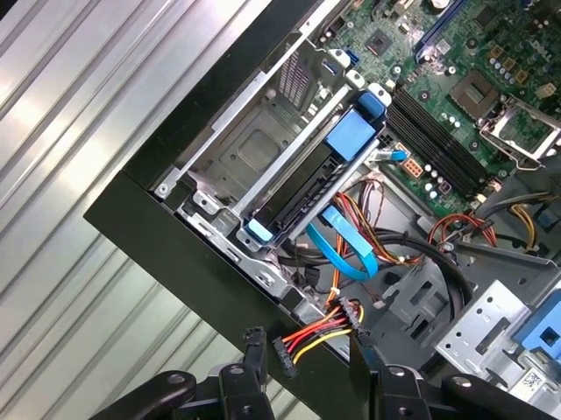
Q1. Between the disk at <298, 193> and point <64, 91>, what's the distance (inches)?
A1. Around 11.6 in

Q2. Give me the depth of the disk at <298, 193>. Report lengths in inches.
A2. Around 8.7 in

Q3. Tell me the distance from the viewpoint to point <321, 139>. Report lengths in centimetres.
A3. Around 21.9 cm

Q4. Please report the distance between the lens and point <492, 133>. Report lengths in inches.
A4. Around 14.0 in

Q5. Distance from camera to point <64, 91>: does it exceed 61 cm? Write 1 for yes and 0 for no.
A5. 0

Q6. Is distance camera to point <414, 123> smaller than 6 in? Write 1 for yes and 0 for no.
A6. 0

